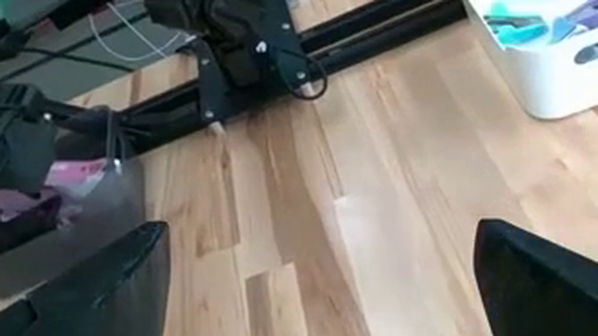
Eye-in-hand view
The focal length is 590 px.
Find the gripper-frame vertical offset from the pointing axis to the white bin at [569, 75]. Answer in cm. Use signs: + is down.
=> 5.4
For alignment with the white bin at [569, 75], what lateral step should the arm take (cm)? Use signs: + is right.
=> 21.5
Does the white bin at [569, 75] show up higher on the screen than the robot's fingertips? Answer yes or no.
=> Yes.
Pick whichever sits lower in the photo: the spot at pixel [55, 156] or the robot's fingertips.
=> The robot's fingertips.
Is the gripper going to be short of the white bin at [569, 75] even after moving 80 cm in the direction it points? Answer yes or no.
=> No.
